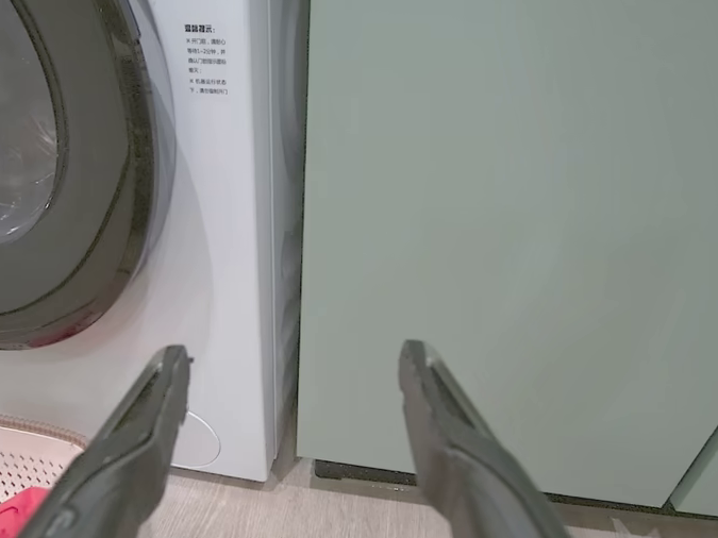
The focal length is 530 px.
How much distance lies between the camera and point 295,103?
411 mm

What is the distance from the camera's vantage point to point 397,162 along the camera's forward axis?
415 millimetres

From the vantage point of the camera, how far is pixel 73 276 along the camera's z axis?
1.437 ft

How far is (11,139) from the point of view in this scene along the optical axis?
44.4 centimetres

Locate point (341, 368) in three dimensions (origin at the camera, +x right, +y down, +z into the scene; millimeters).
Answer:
(-17, 103, 531)

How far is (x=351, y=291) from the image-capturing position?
18.91 inches

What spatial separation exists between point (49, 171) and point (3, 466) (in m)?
0.357

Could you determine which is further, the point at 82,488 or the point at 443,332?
the point at 443,332

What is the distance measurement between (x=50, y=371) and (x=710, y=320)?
2.190 feet

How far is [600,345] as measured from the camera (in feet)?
1.636

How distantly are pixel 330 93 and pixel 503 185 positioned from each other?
152mm

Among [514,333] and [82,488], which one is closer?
[82,488]

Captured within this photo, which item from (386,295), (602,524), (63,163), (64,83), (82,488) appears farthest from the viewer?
(602,524)

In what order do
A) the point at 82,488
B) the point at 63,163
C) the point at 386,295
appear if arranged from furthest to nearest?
the point at 386,295 → the point at 63,163 → the point at 82,488

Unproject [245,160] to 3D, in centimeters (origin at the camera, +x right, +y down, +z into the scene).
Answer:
(-9.1, -8.7, 41.2)

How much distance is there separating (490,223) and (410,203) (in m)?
0.067

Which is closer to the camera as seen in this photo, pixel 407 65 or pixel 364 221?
pixel 407 65

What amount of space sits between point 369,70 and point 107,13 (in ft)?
0.594

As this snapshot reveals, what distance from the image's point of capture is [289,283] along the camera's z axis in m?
0.513

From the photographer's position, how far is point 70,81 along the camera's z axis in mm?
357

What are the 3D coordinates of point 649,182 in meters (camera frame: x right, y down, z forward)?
(0.216, -0.064, 0.418)

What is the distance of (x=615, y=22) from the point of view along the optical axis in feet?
1.187

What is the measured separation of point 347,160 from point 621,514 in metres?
0.600
